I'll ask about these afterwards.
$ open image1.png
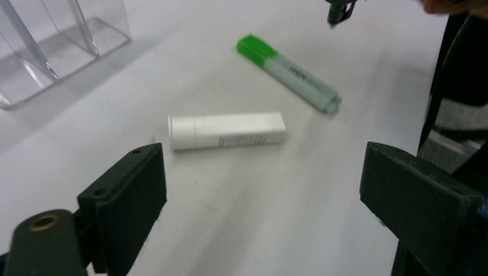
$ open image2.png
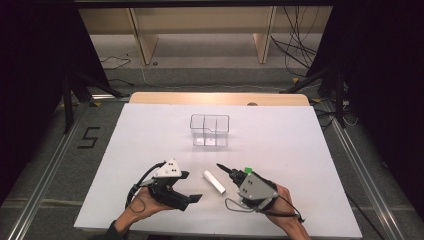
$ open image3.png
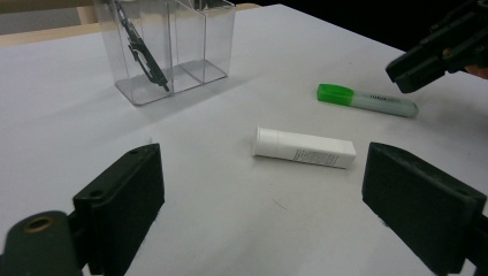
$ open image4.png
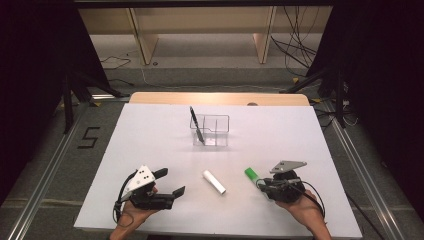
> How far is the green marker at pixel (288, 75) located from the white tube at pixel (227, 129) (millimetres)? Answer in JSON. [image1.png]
{"answer_mm": 97}
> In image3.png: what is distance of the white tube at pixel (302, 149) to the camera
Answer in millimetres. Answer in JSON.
{"answer_mm": 213}
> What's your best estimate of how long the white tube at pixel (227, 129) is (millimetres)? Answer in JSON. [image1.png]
{"answer_mm": 88}
